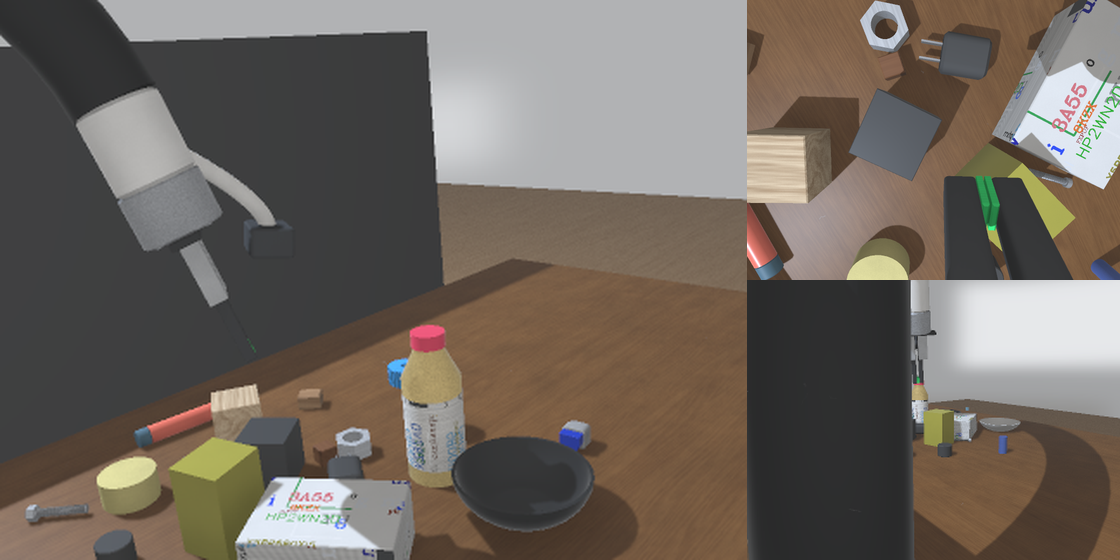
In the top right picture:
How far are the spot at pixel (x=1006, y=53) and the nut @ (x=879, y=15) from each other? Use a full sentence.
The distance separating the spot at pixel (x=1006, y=53) and the nut @ (x=879, y=15) is roughly 10.9 centimetres.
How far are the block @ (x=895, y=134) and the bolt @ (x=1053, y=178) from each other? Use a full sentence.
The distance separating the block @ (x=895, y=134) and the bolt @ (x=1053, y=178) is roughly 15.1 centimetres.
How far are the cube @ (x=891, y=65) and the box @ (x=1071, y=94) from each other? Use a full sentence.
The distance separating the cube @ (x=891, y=65) and the box @ (x=1071, y=94) is roughly 13.3 centimetres.
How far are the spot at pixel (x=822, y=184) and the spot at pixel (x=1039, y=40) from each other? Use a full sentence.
The distance separating the spot at pixel (x=822, y=184) and the spot at pixel (x=1039, y=40) is roughly 21.8 centimetres.
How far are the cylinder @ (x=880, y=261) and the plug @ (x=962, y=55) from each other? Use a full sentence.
The distance separating the cylinder @ (x=880, y=261) and the plug @ (x=962, y=55) is roughly 18.0 centimetres.
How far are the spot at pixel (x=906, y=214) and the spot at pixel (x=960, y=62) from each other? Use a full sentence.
The distance separating the spot at pixel (x=906, y=214) and the spot at pixel (x=960, y=62) is roughly 14.2 centimetres.
